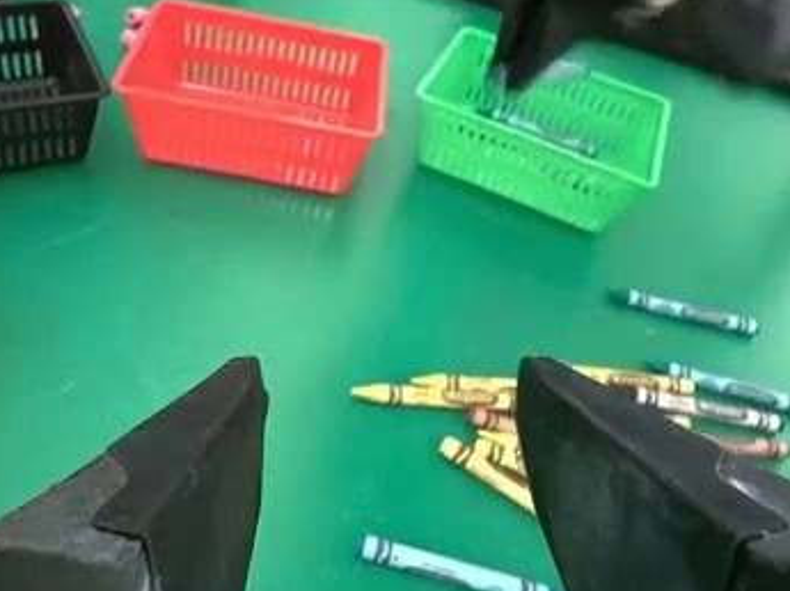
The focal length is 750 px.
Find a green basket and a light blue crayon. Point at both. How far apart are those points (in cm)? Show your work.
Green basket: pixel (594, 108), depth ≈ 52.4 cm
Light blue crayon: pixel (385, 553), depth ≈ 29.9 cm
Gap across the image ≈ 28.2 cm
Depth gap = 52.4 − 29.9 = 22.5 cm
Straight-line distance = √(gap across the image² + depth gap²) = √(28.2² + 22.5²) = 36.1 cm
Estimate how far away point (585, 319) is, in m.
0.42
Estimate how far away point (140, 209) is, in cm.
42.2
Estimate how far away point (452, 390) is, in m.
0.36
